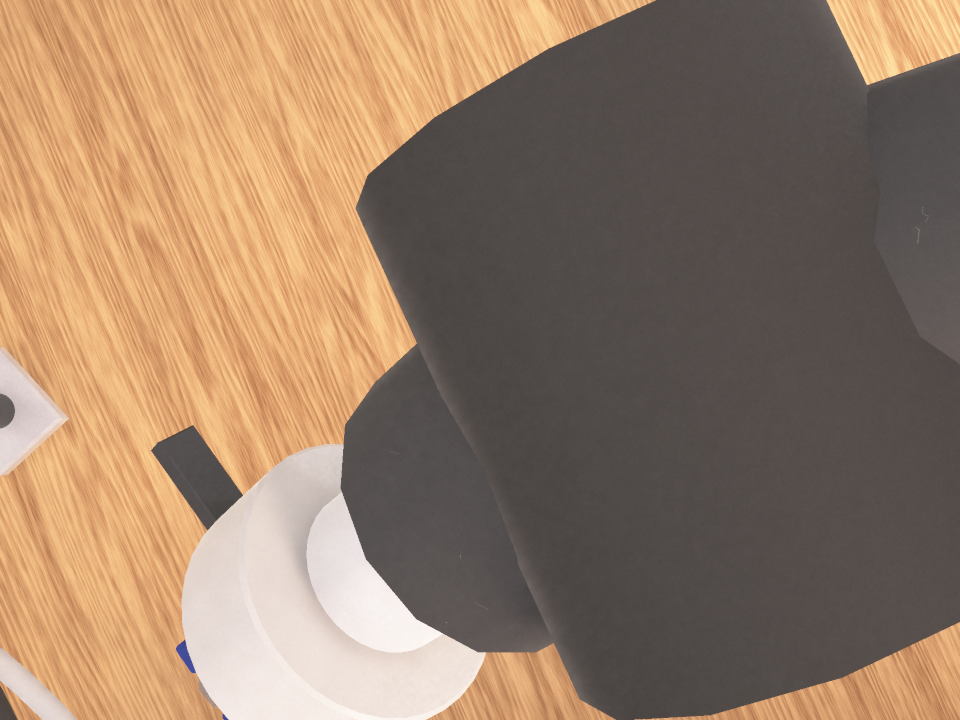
Any idea how far the surface at 813,656 is from the surface at 867,334? Tell me briefly.
About 48 millimeters.

Less than 90 millimeters from the camera: is that where the surface at 783,131 is? (Y/N)
N

Work out how far the surface at 813,656 is from the camera's viewpoint. Tell me briefly.
Looks like 156 millimeters.

How far off is the surface at 534,673 from whoever took this picture? Tell me briefly.
671 millimeters from the camera.

Depth-wise, how much farther is the surface at 45,407 than the surface at 867,334? Tell me briefly.
Around 503 millimeters, I think.

Please tell me whether the surface at 946,527 or the surface at 263,170 is farther from the camera. Tell me briefly.
Looks like the surface at 263,170.

distance the surface at 783,131 and the surface at 534,673
Answer in a sentence.
They're about 559 millimeters apart.

The surface at 263,170 and the surface at 45,407: distance? Tell me briefly.
Somewhere around 200 millimeters.

